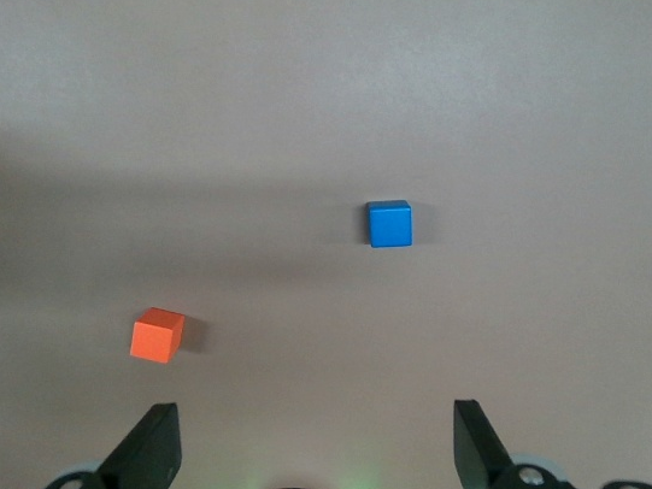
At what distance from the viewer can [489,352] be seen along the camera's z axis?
646 mm

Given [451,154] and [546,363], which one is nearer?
[451,154]

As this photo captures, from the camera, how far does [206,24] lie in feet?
1.820

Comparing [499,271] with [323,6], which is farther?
[499,271]

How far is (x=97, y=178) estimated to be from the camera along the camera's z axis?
1.996 feet

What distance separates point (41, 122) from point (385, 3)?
1.467 ft

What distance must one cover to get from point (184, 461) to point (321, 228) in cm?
41.9

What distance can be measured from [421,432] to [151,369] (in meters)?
0.402

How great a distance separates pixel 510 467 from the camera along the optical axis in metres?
0.110

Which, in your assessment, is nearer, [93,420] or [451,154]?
[451,154]

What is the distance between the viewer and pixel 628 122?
558 mm

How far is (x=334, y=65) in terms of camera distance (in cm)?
56.0

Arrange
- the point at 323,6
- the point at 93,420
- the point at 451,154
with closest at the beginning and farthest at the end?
1. the point at 323,6
2. the point at 451,154
3. the point at 93,420

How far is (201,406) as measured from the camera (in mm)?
688

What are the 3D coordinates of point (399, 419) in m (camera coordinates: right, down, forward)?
(0.108, 0.257, 0.679)

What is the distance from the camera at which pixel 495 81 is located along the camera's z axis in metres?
0.554

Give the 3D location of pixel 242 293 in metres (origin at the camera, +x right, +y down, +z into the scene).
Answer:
(-0.112, 0.066, 0.640)

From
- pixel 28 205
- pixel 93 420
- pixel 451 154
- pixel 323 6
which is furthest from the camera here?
pixel 93 420

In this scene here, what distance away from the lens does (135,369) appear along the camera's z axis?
677 mm

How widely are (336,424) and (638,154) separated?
54.9 cm

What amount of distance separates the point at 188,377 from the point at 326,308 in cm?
22.4

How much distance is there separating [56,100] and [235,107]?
0.729ft

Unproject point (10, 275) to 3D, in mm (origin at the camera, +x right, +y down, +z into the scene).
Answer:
(-428, 42, 648)
